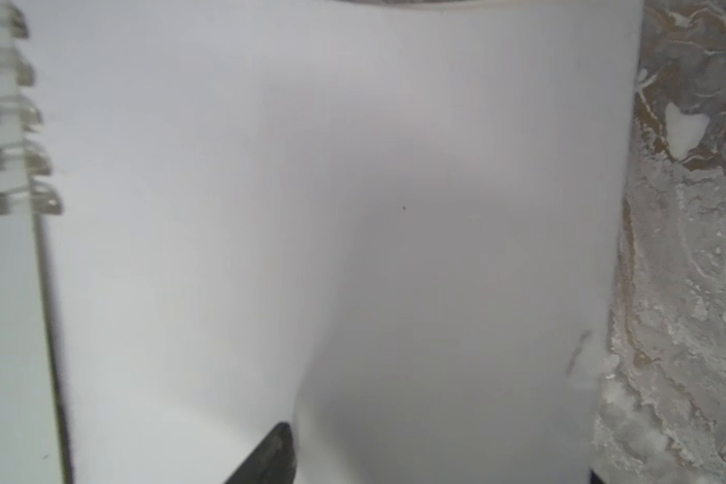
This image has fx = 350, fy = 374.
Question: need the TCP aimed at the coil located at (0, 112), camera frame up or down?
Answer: Up.

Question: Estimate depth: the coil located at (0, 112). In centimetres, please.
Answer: 8 centimetres.

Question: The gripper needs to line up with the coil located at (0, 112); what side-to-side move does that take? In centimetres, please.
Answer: Left: 10 centimetres.

